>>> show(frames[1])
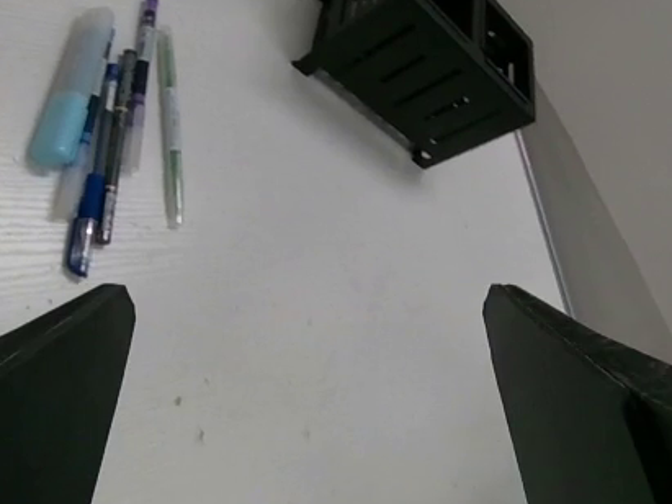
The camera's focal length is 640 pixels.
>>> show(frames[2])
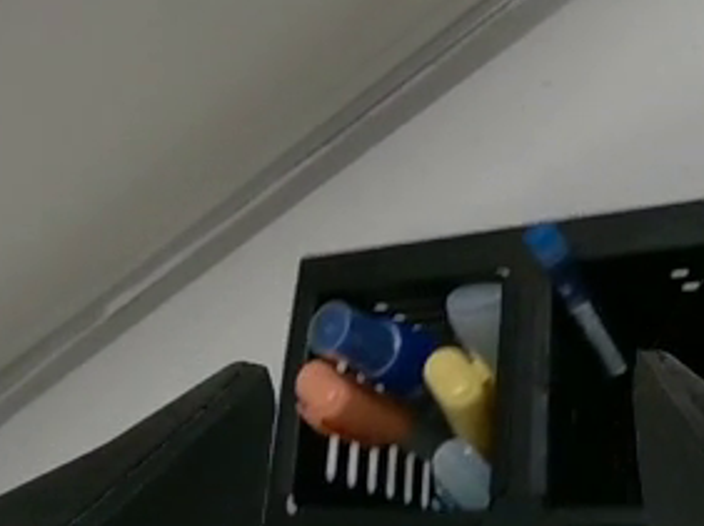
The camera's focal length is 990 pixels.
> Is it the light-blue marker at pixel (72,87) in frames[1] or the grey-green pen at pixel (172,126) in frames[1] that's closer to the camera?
light-blue marker
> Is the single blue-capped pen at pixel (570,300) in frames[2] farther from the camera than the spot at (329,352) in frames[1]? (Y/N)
N
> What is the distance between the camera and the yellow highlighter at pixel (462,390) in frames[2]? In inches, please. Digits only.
11.7
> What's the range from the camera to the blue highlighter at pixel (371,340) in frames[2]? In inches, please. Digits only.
12.3
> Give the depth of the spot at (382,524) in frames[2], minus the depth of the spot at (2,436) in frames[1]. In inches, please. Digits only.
8.3
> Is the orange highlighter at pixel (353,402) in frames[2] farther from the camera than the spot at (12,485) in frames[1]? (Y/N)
Y
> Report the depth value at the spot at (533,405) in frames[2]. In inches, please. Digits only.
11.3
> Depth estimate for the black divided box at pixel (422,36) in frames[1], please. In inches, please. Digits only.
20.1
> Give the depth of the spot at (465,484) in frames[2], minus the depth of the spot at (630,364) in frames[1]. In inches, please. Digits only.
7.8
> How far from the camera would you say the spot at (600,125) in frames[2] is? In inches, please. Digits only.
18.3
